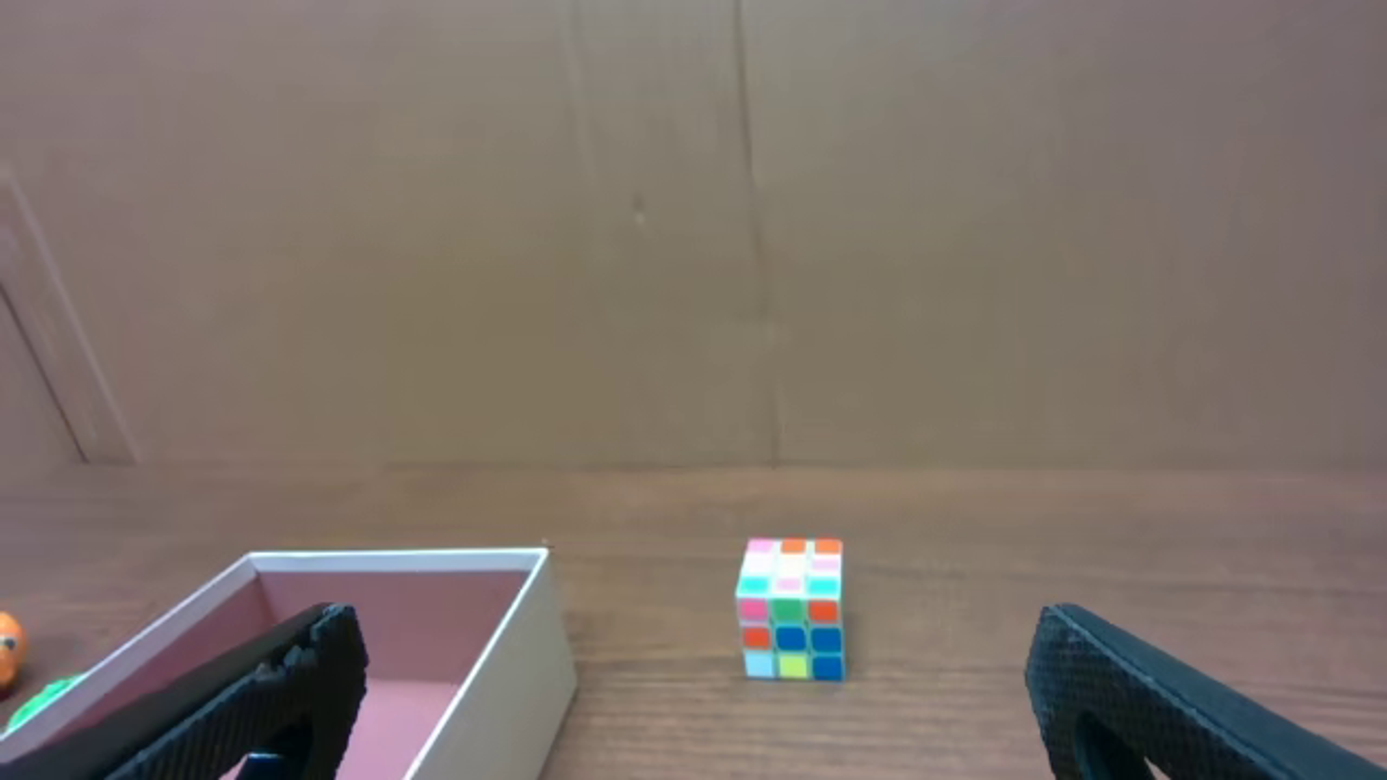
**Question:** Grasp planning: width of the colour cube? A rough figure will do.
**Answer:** 2 inches

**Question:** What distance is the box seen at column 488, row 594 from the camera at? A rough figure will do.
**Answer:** 15 inches

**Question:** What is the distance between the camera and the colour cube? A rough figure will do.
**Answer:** 16 inches

